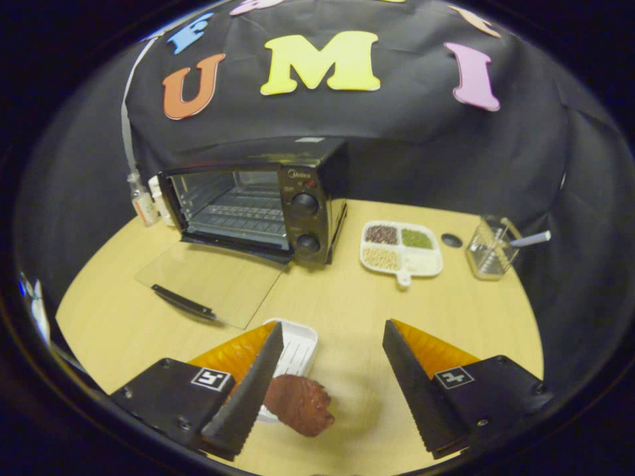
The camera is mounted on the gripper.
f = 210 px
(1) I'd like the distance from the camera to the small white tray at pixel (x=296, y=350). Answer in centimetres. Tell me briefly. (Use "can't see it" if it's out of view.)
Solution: Close to 22.8 cm.
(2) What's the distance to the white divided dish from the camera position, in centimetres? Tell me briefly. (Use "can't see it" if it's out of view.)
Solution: That's 33.9 cm.
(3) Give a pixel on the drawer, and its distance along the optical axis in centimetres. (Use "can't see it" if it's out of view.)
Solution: can't see it
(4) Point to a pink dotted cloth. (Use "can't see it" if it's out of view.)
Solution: can't see it
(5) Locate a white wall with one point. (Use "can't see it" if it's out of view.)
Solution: can't see it
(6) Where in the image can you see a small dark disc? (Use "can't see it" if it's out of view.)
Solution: (x=451, y=240)
